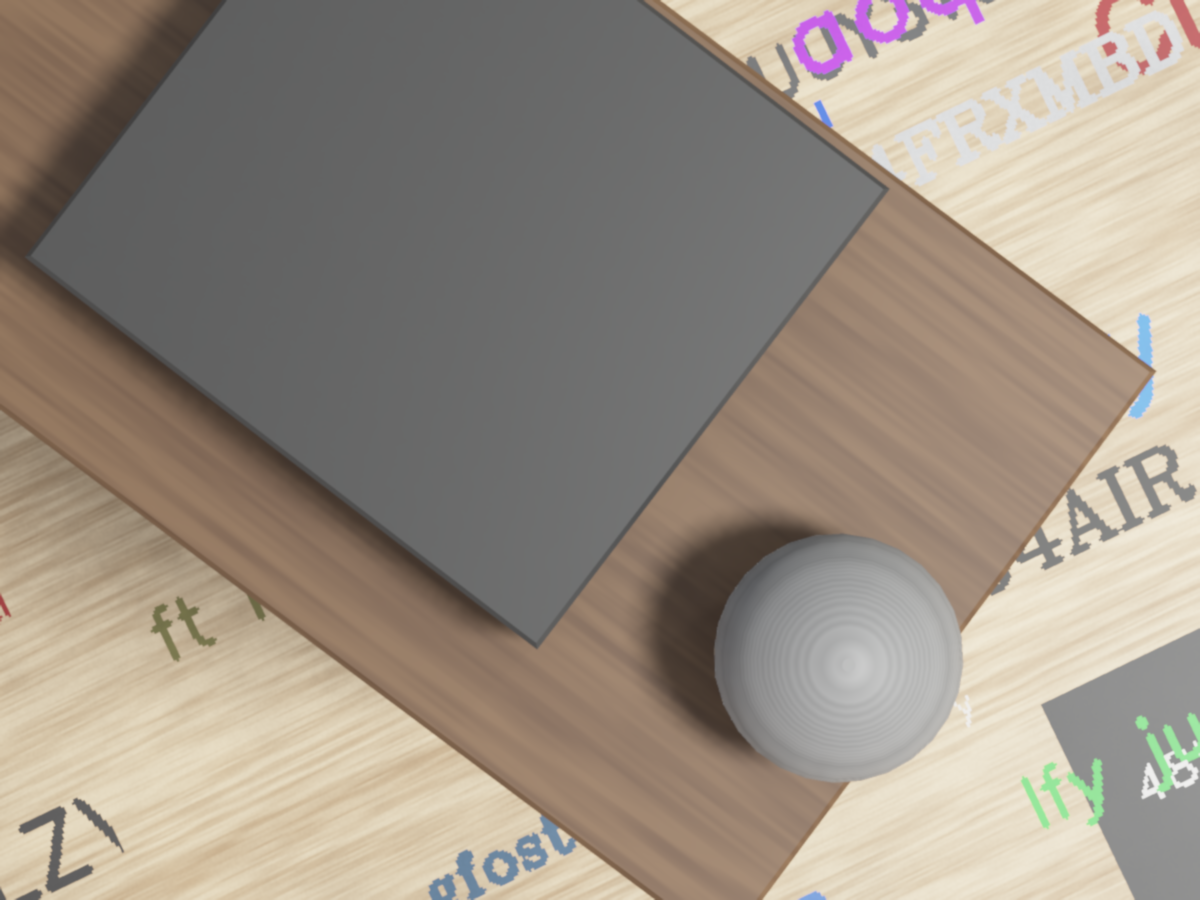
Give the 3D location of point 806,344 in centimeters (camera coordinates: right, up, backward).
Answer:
(3.5, 1.8, -49.7)

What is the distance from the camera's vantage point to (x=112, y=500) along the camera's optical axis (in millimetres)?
814

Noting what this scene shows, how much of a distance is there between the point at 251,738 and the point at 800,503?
0.349 m

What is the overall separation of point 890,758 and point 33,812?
1.327ft

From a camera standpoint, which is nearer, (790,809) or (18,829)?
(790,809)

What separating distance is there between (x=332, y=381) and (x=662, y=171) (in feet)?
0.204

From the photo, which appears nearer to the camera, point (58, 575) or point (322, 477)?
point (322, 477)

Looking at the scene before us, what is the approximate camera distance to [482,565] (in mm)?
471

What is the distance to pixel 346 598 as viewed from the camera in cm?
49.7

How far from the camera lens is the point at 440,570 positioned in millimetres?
471

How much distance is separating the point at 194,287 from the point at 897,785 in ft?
1.282

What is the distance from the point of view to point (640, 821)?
49.6 centimetres

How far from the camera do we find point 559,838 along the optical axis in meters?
0.814

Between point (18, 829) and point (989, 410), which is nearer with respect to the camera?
point (989, 410)

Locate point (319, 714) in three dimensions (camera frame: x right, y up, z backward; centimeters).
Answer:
(-7.7, -7.2, -81.4)

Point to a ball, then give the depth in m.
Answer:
[838,657], 0.457 m

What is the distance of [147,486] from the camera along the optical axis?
49.7 cm

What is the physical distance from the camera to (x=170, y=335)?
471 millimetres
